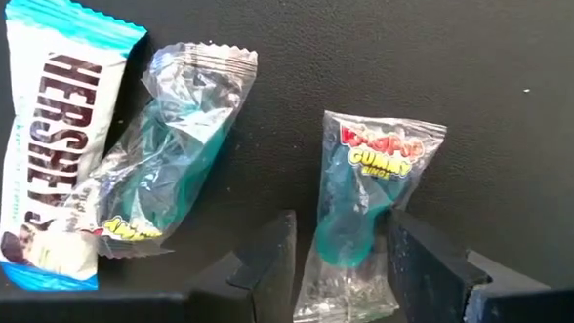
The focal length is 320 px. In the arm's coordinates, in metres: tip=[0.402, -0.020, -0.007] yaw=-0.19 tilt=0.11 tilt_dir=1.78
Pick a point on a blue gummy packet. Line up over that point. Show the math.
Blue gummy packet: pixel (365, 204)
Going straight down, the gripper lands at: (345, 222)
Offset right in the picture ≈ 0.005 m
Offset up in the picture ≈ 0.011 m
Picture right, in the arm's axes = (cos(yaw), sin(yaw)) = (cos(-0.19), sin(-0.19)) = (0.982, -0.189)
Picture up, in the arm's axes = (-sin(yaw), cos(yaw)) = (0.189, 0.982)
Move = offset right × picture right + offset up × picture up = 0.005 × (0.982, -0.189) + 0.011 × (0.189, 0.982) = (0.007, 0.010) m
Goal = tip + move = (0.402, -0.020) + (0.007, 0.010) = (0.409, -0.010) m
Distance to move = √(0.007² + 0.010²) = 0.012 m
Lined up already (within 0.02 m)? 0.012 < 0.02, so yes
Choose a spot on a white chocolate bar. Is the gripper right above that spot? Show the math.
White chocolate bar: pixel (55, 140)
Going straight down, the gripper lands at: (345, 222)
Offset right in the picture ≈ -0.083 m
Offset up in the picture ≈ 0.032 m
Picture right, in the arm's axes = (cos(yaw), sin(yaw)) = (cos(-0.19), sin(-0.19)) = (0.982, -0.189)
Picture up, in the arm's axes = (-sin(yaw), cos(yaw)) = (0.189, 0.982)
Move = offset right × picture right + offset up × picture up = -0.083 × (0.982, -0.189) + 0.032 × (0.189, 0.982) = (-0.075, 0.047) m
Goal = tip + move = (0.402, -0.020) + (-0.075, 0.047) = (0.327, 0.027) m
Distance to move = √((-0.075)² + 0.047²) = 0.089 m
Lined up (within 0.02 m)? 0.089 ≥ 0.02, so no
